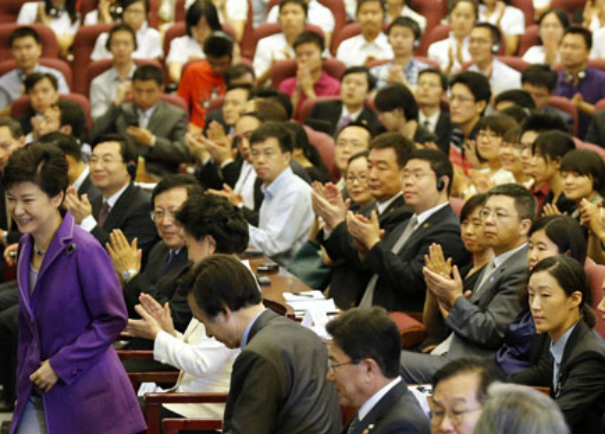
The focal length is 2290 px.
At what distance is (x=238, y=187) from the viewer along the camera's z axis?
11.8 m

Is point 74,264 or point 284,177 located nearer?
point 74,264

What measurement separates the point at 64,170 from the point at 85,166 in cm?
421

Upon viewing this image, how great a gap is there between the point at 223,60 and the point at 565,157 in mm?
5608

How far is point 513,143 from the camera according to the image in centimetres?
1064

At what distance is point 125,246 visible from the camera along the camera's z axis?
29.3ft

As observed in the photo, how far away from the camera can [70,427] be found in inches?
247

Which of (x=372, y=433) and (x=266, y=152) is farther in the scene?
(x=266, y=152)

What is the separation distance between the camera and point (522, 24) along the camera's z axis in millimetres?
16224

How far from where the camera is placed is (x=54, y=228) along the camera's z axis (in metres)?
6.37

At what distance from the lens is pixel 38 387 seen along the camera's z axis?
20.9ft

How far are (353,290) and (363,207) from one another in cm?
57

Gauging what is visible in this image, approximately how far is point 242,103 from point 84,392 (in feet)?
22.4

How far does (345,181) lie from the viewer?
10.8 m

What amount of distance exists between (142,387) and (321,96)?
655 cm

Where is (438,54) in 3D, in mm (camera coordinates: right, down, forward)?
(931, -1107, 15632)

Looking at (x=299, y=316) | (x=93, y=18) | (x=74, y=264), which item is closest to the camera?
(x=74, y=264)

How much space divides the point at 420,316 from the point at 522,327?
167 cm

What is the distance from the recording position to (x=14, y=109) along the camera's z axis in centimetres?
1369

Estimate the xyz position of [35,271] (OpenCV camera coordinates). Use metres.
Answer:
(-0.75, 0.15, 6.45)

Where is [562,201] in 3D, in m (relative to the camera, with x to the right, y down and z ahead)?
(1.07, -0.07, 9.45)

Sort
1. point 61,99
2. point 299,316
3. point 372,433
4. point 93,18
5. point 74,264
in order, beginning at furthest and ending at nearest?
1. point 93,18
2. point 61,99
3. point 299,316
4. point 74,264
5. point 372,433

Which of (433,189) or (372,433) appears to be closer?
(372,433)
